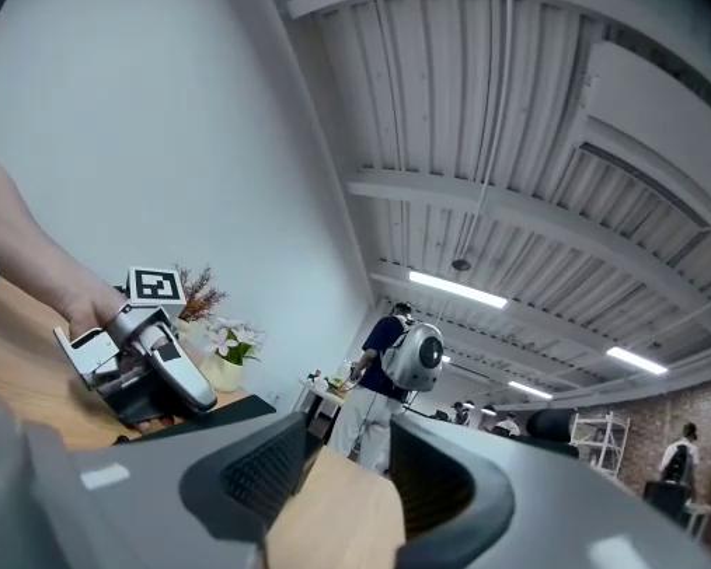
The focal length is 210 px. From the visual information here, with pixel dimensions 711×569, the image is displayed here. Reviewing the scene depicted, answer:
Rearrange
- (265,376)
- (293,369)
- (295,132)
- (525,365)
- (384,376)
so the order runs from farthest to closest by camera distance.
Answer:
1. (525,365)
2. (293,369)
3. (265,376)
4. (295,132)
5. (384,376)

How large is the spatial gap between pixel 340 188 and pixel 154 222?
1.717 m

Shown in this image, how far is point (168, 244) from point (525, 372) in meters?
5.717

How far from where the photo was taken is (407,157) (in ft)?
6.373

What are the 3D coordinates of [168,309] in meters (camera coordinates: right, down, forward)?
(-0.211, 0.022, 0.190)

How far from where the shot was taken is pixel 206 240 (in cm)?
119.2

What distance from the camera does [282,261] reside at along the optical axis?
6.125ft

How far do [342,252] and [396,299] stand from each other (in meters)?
2.068

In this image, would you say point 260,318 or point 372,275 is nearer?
point 260,318

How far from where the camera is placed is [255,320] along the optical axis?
1.715 m

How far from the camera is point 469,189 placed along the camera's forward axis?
5.803 ft

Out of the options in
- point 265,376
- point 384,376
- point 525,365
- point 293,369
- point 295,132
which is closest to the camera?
point 384,376

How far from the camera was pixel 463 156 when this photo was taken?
65.62 inches

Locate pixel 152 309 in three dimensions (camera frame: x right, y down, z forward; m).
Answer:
(-0.216, 0.020, 0.170)

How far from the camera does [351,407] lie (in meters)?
1.252

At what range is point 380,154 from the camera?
6.710 feet

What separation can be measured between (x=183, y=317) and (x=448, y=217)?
2501mm

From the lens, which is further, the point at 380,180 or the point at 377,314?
the point at 377,314

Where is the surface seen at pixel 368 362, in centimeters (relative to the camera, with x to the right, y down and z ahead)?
(8.9, 52.5, 136.8)

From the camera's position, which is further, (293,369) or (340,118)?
(293,369)

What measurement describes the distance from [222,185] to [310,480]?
156.4cm

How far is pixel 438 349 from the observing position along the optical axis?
116.4 centimetres

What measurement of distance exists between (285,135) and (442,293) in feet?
9.921
